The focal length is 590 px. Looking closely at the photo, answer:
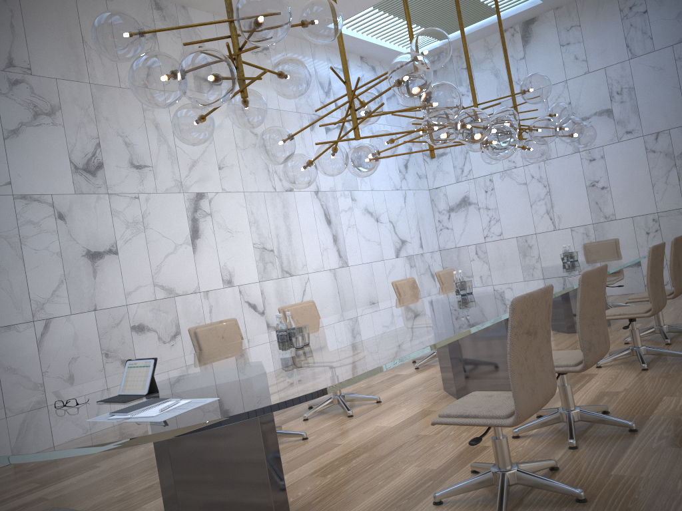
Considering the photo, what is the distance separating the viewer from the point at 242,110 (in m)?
3.97

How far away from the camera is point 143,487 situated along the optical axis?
4048 mm

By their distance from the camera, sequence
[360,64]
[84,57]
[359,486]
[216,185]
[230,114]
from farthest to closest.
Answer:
[360,64], [216,185], [84,57], [230,114], [359,486]

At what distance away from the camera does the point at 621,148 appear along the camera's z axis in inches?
381

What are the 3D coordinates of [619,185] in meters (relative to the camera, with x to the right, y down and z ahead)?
(4.59, -1.16, 9.75)

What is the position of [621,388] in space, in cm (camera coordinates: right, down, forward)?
(210, 100, 441)

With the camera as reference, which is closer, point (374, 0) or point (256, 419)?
point (256, 419)

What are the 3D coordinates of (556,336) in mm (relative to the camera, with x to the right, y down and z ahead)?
(2577, 968, 7065)

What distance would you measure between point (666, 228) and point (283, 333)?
817cm

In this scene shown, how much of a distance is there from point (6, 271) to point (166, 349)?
1.91 metres

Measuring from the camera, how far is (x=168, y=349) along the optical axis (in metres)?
6.83

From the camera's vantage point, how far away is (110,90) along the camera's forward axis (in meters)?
6.74

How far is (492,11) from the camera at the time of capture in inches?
396

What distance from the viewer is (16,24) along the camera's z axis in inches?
237

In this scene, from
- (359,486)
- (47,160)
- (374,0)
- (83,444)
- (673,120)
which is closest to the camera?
(83,444)

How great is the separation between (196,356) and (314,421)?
153cm

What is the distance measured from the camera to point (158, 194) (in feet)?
23.1

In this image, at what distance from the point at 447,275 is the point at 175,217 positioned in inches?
139

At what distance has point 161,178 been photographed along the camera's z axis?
7099 millimetres

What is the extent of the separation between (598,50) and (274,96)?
5424 mm

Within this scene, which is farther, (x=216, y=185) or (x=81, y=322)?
(x=216, y=185)

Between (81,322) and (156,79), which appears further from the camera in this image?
(81,322)

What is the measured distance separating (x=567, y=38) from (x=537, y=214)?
303cm
